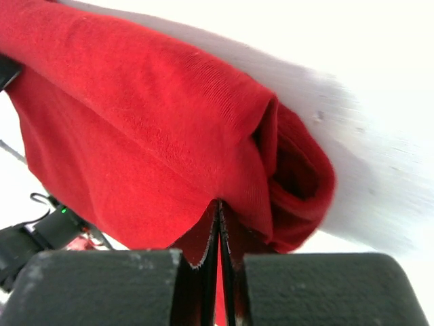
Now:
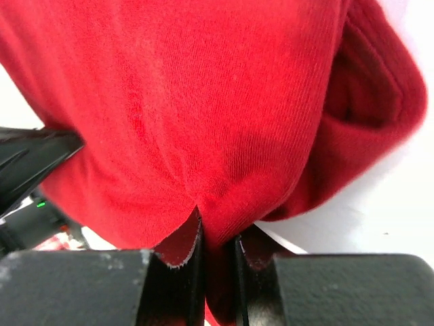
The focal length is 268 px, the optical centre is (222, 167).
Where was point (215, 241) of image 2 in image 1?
moved
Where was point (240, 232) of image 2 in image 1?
on the gripper
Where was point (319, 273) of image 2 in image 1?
on the gripper
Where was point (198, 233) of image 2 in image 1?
on the gripper
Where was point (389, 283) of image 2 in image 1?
on the gripper
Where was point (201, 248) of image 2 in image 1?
on the gripper
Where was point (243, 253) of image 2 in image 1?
on the gripper
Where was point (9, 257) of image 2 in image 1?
on the gripper
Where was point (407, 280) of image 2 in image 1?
on the gripper
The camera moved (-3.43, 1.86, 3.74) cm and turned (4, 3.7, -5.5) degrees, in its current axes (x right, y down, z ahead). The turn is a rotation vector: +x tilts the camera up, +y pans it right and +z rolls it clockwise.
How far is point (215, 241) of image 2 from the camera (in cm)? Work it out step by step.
Match in image 1: it moved, so can't triangulate
Depth by eye ≈ 9.9 cm
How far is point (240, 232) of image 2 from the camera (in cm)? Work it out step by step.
Match in image 1: it moves with the camera, so can't triangulate
Depth by eye ≈ 9.6 cm
